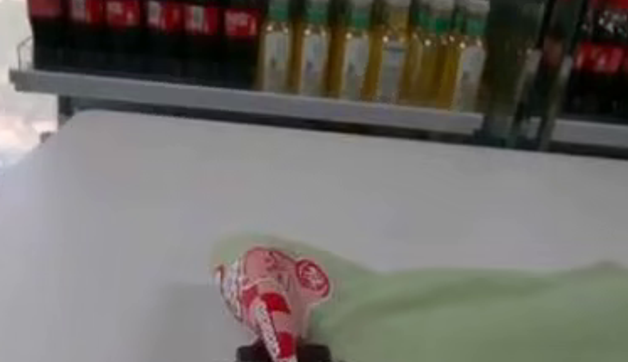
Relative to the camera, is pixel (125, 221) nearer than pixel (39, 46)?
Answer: Yes
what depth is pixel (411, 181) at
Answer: The distance between the camera and pixel (411, 181) comes out to 495 millimeters.
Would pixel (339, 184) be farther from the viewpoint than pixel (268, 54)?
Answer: No
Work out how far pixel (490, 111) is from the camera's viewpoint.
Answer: Measured from the camera, pixel (490, 111) is 1090 millimeters away.
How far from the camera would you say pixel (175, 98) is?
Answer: The z-distance from the camera to pixel (175, 98) is 1027 millimeters.
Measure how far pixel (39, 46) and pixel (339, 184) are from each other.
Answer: Pixel (39, 46) and pixel (339, 184) are 797 millimeters apart.
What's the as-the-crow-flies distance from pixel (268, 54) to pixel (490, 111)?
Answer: Straight-line distance, pixel (268, 54) to pixel (490, 111): 427 millimeters.
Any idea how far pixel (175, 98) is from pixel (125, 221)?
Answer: The straight-line distance between pixel (175, 98) and pixel (125, 221) is 713 millimeters.
